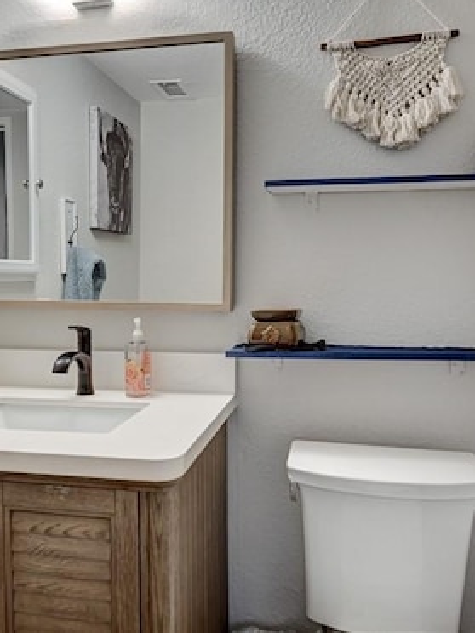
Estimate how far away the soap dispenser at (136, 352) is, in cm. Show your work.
Opposite edges: (138, 316), (138, 398)
Actual size: about 23.1 cm
Size in pixels = 398 - 316 = 82 px
Focal length: about 590 px
Distance from the camera = focal length * actual size / size in pixels = 590 * 23.1 / 82 = 166.2 cm
